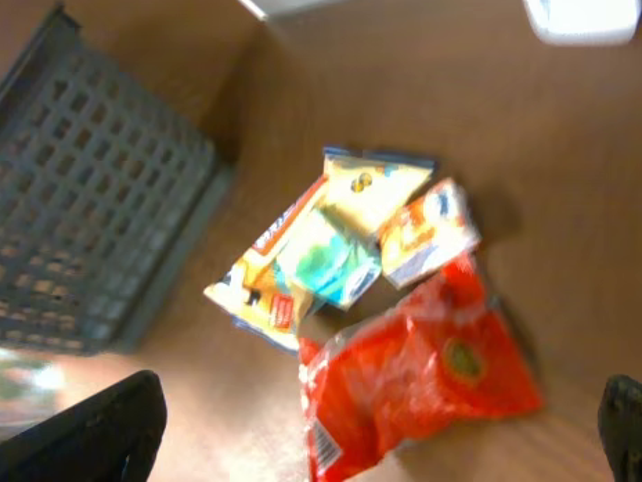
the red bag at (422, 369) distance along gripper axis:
135mm.
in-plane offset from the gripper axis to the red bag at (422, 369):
Right 24mm, then down 112mm.
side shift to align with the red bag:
Right 24mm.
